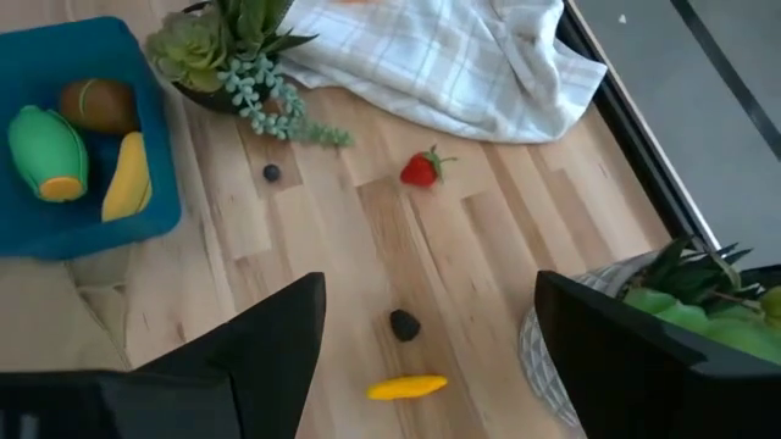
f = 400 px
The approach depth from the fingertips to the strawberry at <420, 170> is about 26 cm.
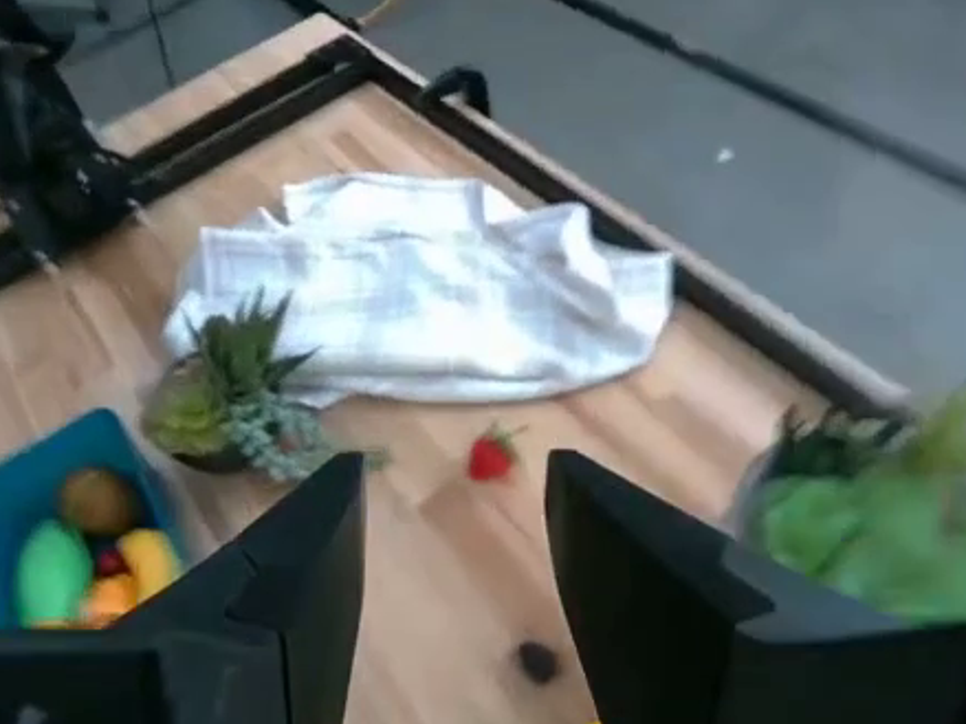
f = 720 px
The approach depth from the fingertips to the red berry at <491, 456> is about 35 cm.
